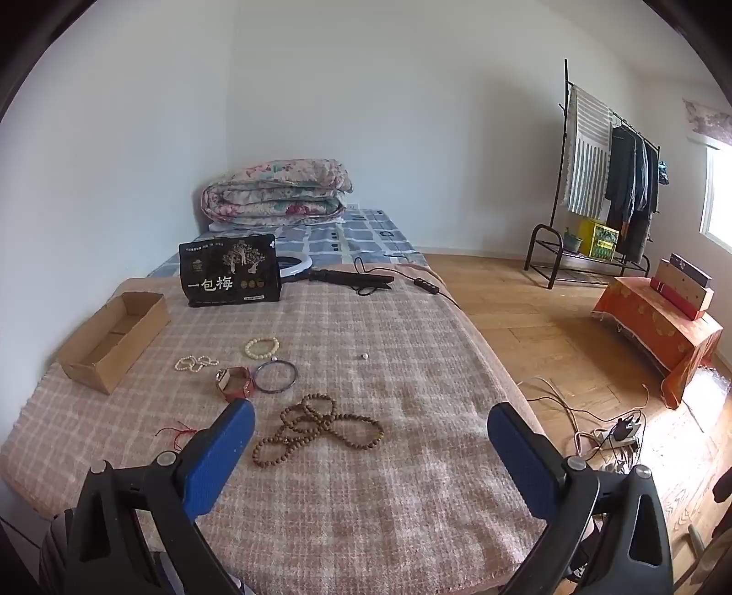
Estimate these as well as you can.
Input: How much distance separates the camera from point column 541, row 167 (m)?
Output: 1.64 metres.
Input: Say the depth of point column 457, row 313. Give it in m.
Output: 0.60 metres.
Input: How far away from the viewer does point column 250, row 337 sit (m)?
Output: 0.49 metres.
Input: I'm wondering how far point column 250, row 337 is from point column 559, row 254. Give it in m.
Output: 1.80 metres.
